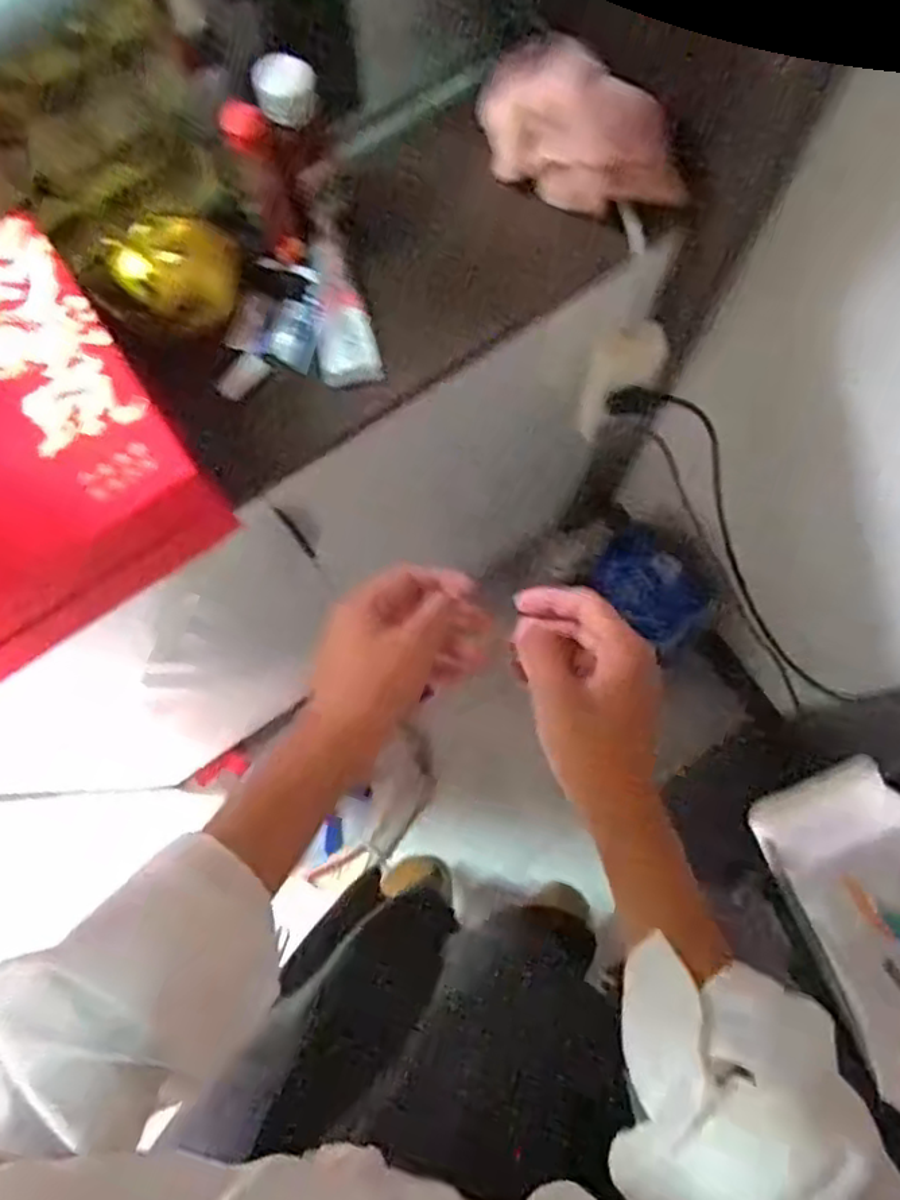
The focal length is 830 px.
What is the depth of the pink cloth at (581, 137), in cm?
58.5
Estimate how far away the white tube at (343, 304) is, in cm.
60.1
